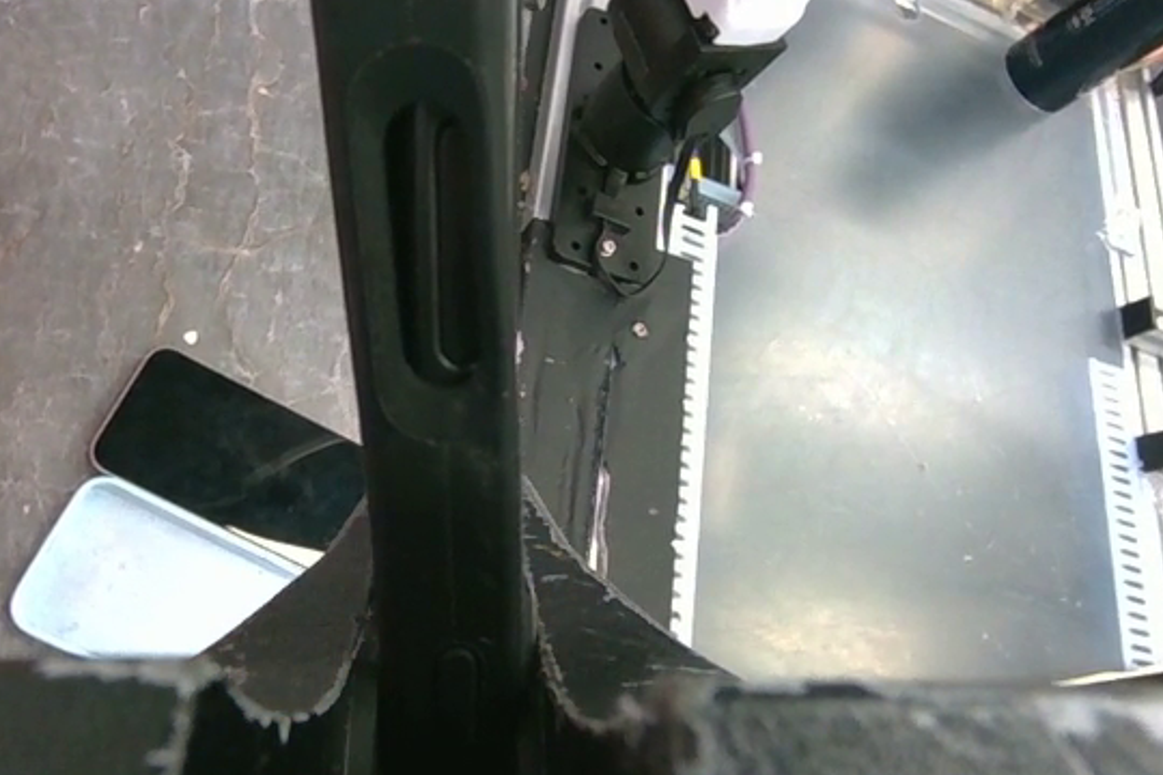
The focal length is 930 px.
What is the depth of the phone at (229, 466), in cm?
45.8
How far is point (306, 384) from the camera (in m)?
0.487
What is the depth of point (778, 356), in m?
0.604
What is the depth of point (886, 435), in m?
0.614
